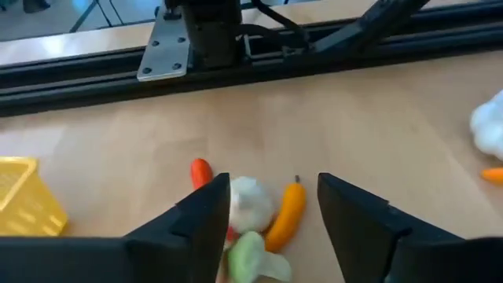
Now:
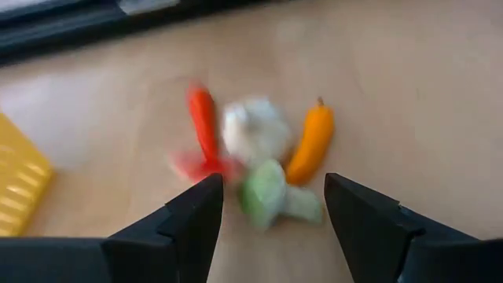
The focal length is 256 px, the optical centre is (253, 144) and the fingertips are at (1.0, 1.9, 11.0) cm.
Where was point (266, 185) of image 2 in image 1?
[250, 253]
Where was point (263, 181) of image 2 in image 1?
[246, 250]
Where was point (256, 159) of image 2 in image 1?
[242, 229]
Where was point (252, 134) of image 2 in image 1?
[242, 210]
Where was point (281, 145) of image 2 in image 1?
[263, 217]
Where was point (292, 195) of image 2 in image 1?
[269, 260]
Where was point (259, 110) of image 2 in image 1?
[248, 189]
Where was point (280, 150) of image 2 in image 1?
[262, 222]
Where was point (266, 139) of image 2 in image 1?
[252, 213]
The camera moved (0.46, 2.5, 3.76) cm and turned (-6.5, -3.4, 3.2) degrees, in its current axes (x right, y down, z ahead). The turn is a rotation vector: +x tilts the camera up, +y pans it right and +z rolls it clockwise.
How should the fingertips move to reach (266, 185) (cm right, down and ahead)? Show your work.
Match in image 1: (250, 253)
Lens distortion: small
Without the rotation = (250, 253) rotated by (6.5, 3.4, -3.2) degrees = (270, 220)
Shift in y = 220 - 185 = 35 px
Pixels from centre = 220 - 144 = 76 px
Depth = (focal length × move down - pixels from centre × move ahead) / shift = (256 × 2.5 - 76 × 3.76) / 35 = (640 - 285.76) / 35 = 354.24 / 35 = 10.1 cm
Right of the camera = (x - centre x) × depth / focal length = (266 - 253) × 10.1 / 256 = 0.5 cm
Down from the camera = (y - centre y) × depth / focal length = (185 - 144) × 10.1 / 256 = 1.6 cm
Offset = (right, down, depth) - fingertips = (0.5, 1.6, 10.1) - (1.0, 1.9, 11.0) = (-0.5, -0.3, -0.9) cm
Between the fingers? yes
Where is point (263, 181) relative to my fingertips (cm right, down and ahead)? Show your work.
Match in image 1: (246, 250)
Lens distortion: small
Without the rotation = (246, 250) rotated by (6.5, 3.4, -3.2) degrees = (266, 217)
Shift in y = 217 - 181 = 36 px
Pixels from centre = 217 - 144 = 73 px
Depth = (focal length × move down - pixels from centre × move ahead) / shift = (256 × 2.5 - 73 × 3.76) / 36 = (640 - 274.48) / 36 = 365.52 / 36 = 10.2 cm
Right of the camera = (x - centre x) × depth / focal length = (263 - 253) × 10.2 / 256 = 0.4 cm
Down from the camera = (y - centre y) × depth / focal length = (181 - 144) × 10.2 / 256 = 1.5 cm
Offset = (right, down, depth) - fingertips = (0.4, 1.5, 10.2) - (1.0, 1.9, 11.0) = (-0.6, -0.4, -0.8) cm
Between the fingers? yes
